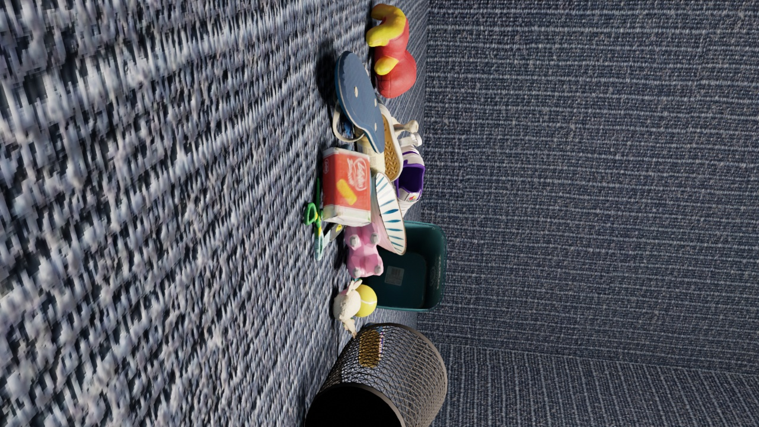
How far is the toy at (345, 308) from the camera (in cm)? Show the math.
Edges: (361, 280), (352, 336)
True size parallel to the image plane ≈ 10.6 cm
Size in the image = √((361 − 352)² + (336 − 280)²) = 57 px
Focal length ≈ 540 px
Depth = focal length × true size / size in the image = 540 × 10.6 / 57 = 100.4 cm
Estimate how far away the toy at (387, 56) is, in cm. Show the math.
Edges: (382, 3), (398, 96)
True size parallel to the image plane ≈ 21.0 cm
Size in the image = √((398 − 382)² + (96 − 3)²) = 94 px
Depth = focal length × true size / size in the image = 540 × 21.0 / 94 = 120.6 cm
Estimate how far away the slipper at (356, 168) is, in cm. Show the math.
Edges: (355, 151), (360, 191)
True size parallel to the image plane ≈ 7.3 cm
Size in the image = √((360 − 355)² + (191 − 151)²) = 40 px
Depth = focal length × true size / size in the image = 540 × 7.3 / 40 = 98.5 cm
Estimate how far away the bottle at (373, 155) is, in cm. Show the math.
Edges: (357, 127), (383, 174)
True size parallel to the image plane ≈ 11.2 cm
Size in the image = √((383 − 357)² + (174 − 127)²) = 54 px
Depth = focal length × true size / size in the image = 540 × 11.2 / 54 = 112.0 cm
